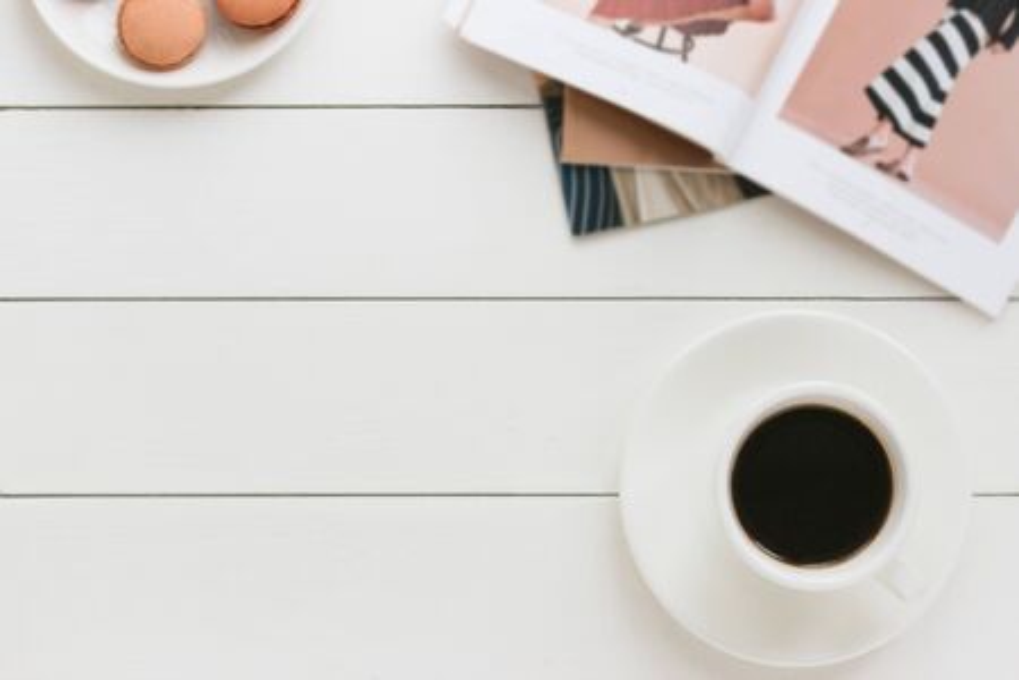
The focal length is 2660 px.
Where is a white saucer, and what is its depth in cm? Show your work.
Pixel: (694, 504)
Edges: (748, 658), (816, 313)
Span in the image = √((816 − 748)² + (658 − 313)²) = 352 px
Actual span ≈ 15.0 cm
Distance from the camera = focal length × actual span ÷ span in the image = 2660 × 15.0 ÷ 352 = 113.4 cm
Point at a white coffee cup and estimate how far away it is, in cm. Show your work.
Pixel: (859, 561)
Edges: (773, 393), (904, 599)
Span in the image = √((904 − 773)² + (599 − 393)²) = 244 px
Actual span ≈ 10.2 cm
Distance from the camera = focal length × actual span ÷ span in the image = 2660 × 10.2 ÷ 244 = 111.2 cm
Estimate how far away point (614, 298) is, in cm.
116.0
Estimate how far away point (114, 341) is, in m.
1.165
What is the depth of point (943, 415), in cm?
113.4
